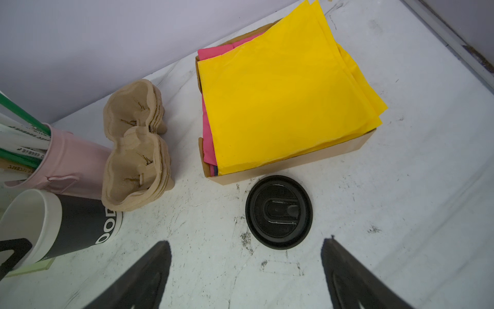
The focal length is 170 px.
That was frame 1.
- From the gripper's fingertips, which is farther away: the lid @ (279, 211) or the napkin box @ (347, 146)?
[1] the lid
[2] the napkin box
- [2]
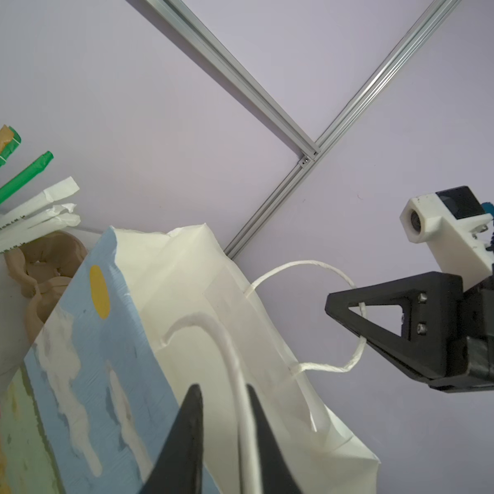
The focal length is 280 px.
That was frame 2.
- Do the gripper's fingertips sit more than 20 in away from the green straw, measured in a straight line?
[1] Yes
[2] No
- [2]
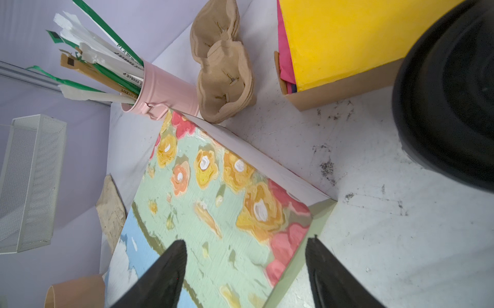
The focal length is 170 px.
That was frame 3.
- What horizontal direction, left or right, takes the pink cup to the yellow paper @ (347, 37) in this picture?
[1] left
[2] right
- [2]
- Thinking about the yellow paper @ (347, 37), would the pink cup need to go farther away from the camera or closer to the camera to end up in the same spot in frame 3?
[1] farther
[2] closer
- [2]
